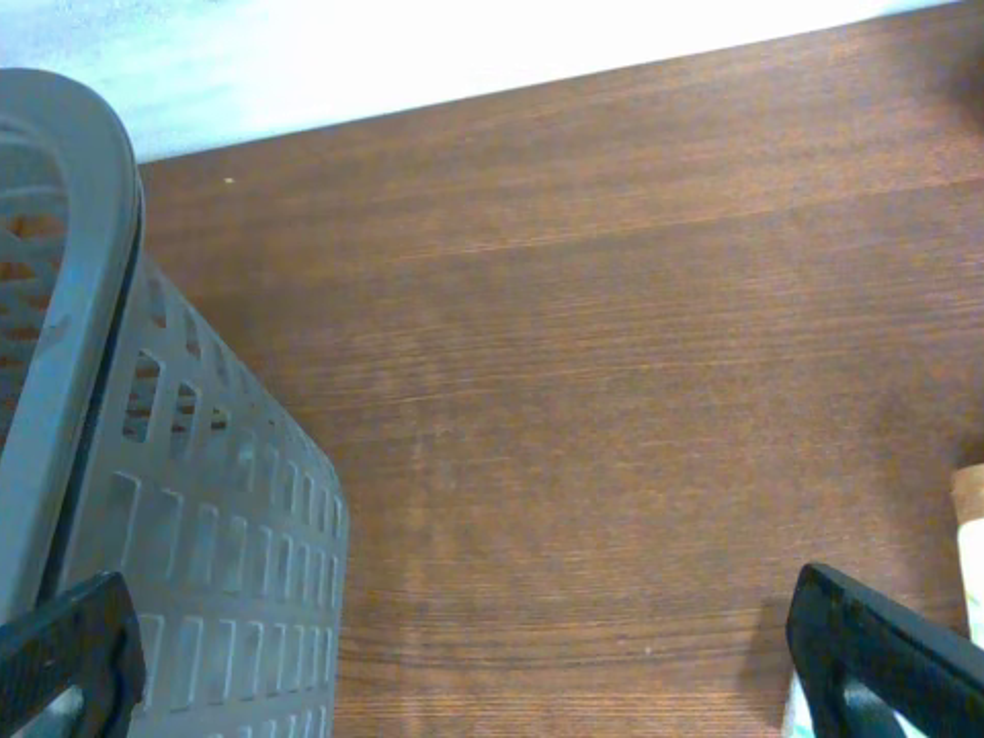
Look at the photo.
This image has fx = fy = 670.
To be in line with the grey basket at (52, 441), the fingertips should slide 88 millimetres to the left.
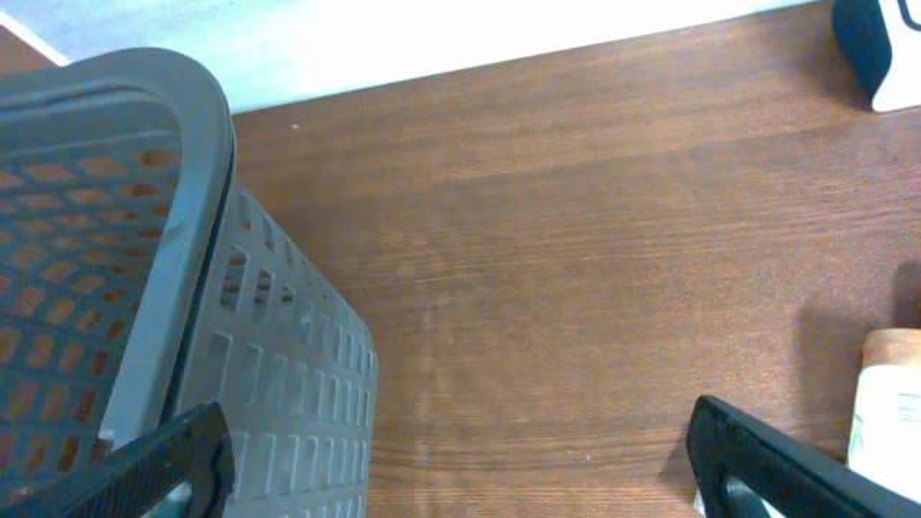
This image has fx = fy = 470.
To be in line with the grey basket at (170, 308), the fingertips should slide 86 millimetres to the left.
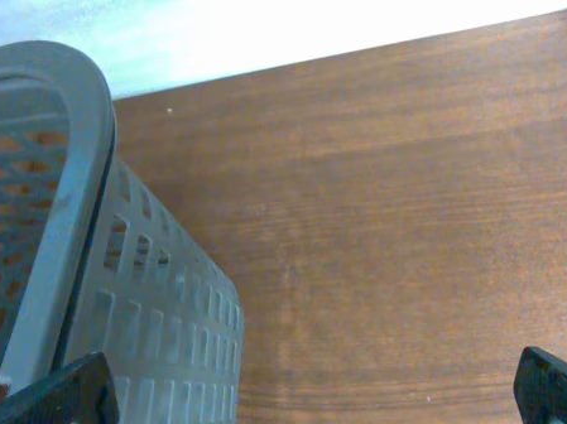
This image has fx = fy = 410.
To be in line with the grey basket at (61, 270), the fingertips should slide 88 millimetres to the left.
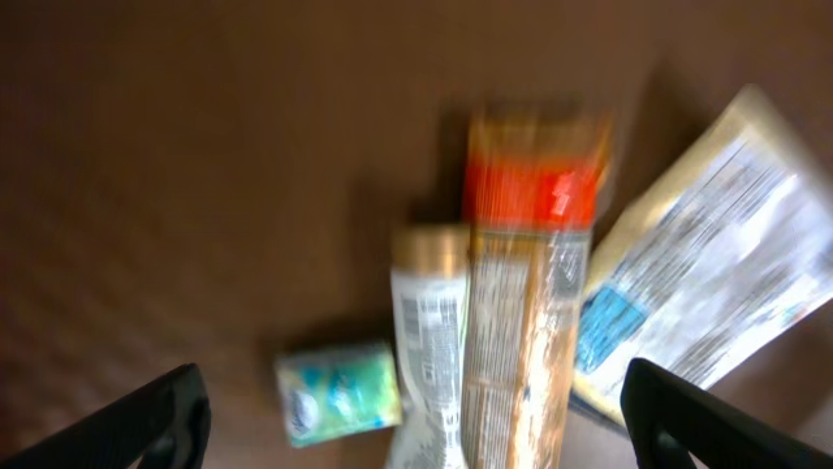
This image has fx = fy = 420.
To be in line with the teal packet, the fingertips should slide 52 millimetres to the left.
